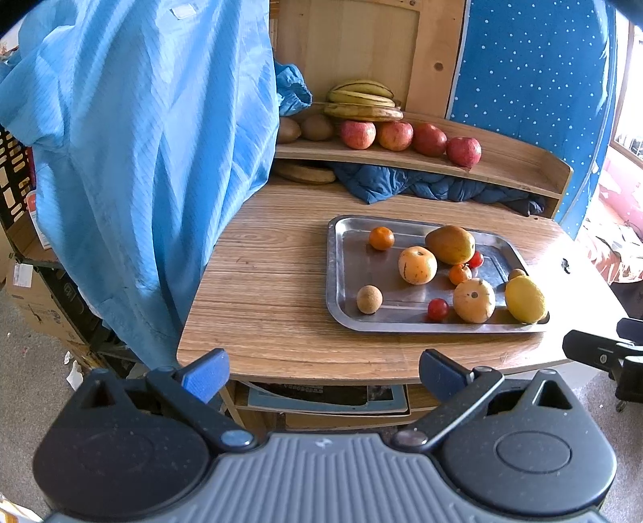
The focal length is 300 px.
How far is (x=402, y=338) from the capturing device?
0.288 m

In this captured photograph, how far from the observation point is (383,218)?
0.423 meters

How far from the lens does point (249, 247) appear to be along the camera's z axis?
37.2 cm

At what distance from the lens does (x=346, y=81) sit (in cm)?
47.9

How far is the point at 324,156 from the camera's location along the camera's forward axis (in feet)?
1.540

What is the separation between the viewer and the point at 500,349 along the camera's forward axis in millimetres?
282

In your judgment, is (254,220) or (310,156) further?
(310,156)

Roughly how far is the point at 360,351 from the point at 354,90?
0.452 metres

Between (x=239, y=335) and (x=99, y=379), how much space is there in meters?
0.205

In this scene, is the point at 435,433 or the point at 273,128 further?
the point at 273,128

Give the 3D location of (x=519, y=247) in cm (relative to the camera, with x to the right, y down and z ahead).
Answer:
(33.9, -5.2, 43.5)

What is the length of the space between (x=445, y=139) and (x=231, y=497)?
1.919 feet

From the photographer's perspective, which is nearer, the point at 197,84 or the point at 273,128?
the point at 197,84

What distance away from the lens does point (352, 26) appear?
400 millimetres

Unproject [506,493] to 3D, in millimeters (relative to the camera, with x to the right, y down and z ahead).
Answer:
(34, 40, 36)

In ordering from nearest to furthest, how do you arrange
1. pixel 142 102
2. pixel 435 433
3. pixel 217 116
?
pixel 435 433 → pixel 142 102 → pixel 217 116

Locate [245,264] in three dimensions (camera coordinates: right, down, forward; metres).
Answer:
(-0.094, -0.015, 0.348)

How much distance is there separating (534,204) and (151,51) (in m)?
0.706

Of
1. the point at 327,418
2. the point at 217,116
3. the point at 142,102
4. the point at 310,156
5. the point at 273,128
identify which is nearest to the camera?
the point at 142,102

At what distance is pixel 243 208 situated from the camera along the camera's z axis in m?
0.439

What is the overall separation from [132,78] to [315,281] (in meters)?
0.302

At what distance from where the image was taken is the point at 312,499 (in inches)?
1.64

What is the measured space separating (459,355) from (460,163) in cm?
38.3
